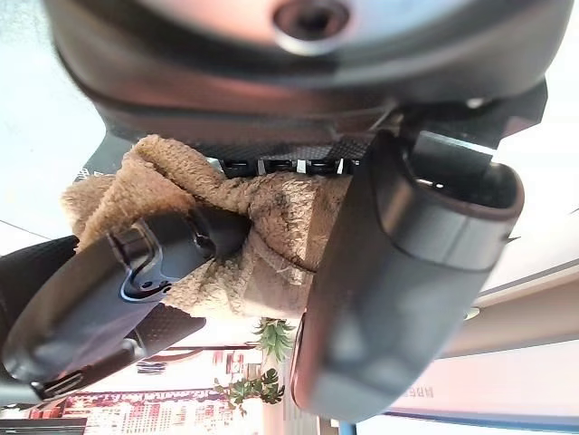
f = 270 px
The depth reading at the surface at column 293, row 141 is seven centimetres.
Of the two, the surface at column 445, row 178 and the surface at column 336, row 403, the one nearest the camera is the surface at column 445, row 178.
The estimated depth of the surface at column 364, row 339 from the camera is eight centimetres.
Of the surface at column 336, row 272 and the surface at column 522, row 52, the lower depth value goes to the surface at column 522, row 52.
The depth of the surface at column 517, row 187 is six centimetres.
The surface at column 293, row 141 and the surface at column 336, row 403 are nine centimetres apart.
